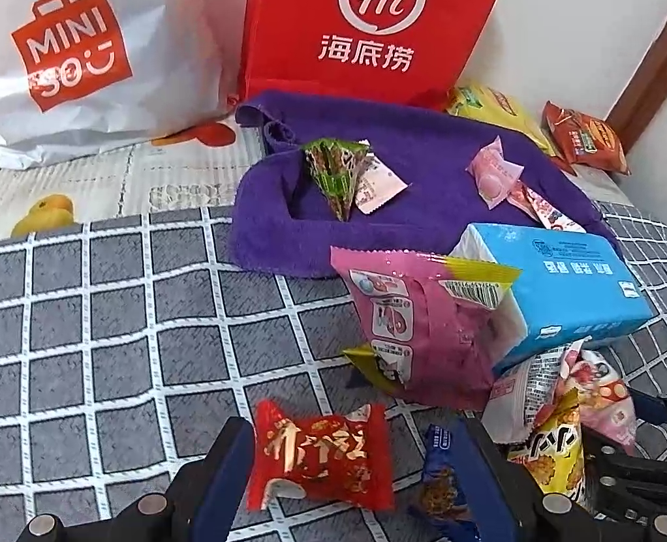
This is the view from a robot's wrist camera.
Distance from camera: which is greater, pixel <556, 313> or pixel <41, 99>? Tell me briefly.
Farther: pixel <41, 99>
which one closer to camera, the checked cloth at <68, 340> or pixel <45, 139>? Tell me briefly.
The checked cloth at <68, 340>, I think.
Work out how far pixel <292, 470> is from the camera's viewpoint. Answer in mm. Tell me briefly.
159 millimetres or so.
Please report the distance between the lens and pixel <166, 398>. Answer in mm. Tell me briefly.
Close to 185 millimetres.
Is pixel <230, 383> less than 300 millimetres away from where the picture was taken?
Yes
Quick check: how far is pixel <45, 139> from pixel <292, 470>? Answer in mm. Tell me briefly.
About 339 millimetres apart.
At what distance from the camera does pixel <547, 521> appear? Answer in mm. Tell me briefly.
About 60 millimetres from the camera.
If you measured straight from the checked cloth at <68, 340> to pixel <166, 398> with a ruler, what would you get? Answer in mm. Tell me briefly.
About 74 millimetres, straight-line.
